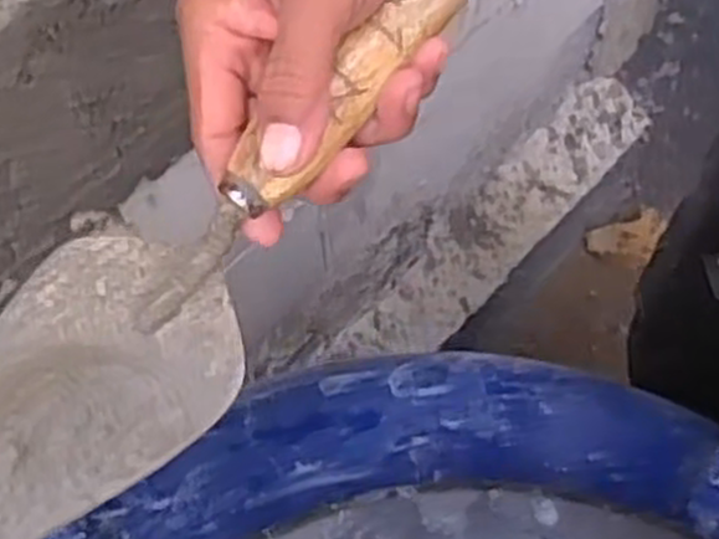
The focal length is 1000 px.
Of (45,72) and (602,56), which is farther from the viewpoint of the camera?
(602,56)

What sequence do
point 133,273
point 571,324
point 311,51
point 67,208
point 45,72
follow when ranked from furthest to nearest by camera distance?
point 571,324 > point 67,208 > point 45,72 > point 133,273 > point 311,51

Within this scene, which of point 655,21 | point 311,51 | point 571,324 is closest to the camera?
point 311,51

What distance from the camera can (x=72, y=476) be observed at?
0.365 metres

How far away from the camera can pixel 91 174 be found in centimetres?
61.6

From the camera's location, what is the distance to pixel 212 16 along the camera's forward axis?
352mm

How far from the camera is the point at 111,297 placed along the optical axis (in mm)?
391

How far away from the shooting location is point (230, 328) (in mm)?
399

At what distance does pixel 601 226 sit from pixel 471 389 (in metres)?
1.014

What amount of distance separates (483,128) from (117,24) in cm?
75.8

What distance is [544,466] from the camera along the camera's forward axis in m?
0.533

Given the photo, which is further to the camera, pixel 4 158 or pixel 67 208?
pixel 67 208

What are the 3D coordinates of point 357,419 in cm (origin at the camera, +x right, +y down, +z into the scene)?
(-0.2, 8.3, 55.8)

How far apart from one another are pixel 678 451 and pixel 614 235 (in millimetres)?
998

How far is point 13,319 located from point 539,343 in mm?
1211

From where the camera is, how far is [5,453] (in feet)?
1.175

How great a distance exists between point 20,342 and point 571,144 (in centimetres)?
109.0

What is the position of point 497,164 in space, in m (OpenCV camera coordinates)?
(0.178, -0.137, 1.294)

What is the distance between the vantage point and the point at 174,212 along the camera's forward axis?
71.4 cm

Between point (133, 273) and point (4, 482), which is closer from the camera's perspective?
point (4, 482)

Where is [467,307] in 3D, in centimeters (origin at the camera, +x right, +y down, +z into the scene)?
(14.0, 4.9, 130.5)

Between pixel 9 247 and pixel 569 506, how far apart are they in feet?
1.172

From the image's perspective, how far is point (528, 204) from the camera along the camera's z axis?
4.372 feet
